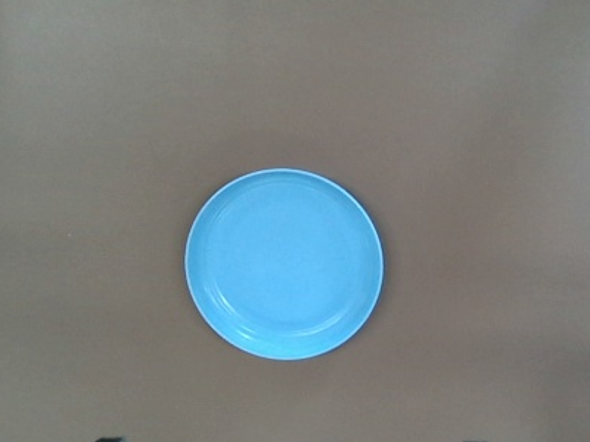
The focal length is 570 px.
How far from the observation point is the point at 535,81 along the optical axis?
535 millimetres

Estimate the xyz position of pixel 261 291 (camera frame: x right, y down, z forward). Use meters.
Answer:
(-0.034, 0.075, 0.594)

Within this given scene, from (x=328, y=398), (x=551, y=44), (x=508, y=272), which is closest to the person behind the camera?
(x=551, y=44)

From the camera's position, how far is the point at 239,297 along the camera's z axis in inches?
23.53

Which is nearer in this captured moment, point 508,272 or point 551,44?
point 551,44

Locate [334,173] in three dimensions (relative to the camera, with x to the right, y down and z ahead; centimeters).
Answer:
(4.0, -4.7, 57.1)

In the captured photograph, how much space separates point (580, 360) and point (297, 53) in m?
0.43

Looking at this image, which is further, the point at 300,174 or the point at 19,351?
the point at 19,351

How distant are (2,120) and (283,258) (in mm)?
316

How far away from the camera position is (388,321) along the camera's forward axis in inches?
23.29

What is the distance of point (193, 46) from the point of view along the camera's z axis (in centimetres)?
56.4

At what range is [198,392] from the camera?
62.9 cm

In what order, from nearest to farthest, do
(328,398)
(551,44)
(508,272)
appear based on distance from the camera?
(551,44) → (508,272) → (328,398)

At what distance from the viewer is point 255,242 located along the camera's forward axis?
0.59m

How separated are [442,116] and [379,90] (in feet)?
0.22

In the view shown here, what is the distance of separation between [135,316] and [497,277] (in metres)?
0.39

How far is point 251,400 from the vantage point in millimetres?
624

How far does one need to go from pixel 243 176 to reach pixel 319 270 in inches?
4.83

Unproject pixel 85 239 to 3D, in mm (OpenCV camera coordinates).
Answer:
(-219, 20, 610)

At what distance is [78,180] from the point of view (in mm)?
600

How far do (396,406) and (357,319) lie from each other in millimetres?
115

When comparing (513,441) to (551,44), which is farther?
(513,441)

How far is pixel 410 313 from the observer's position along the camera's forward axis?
23.13 inches
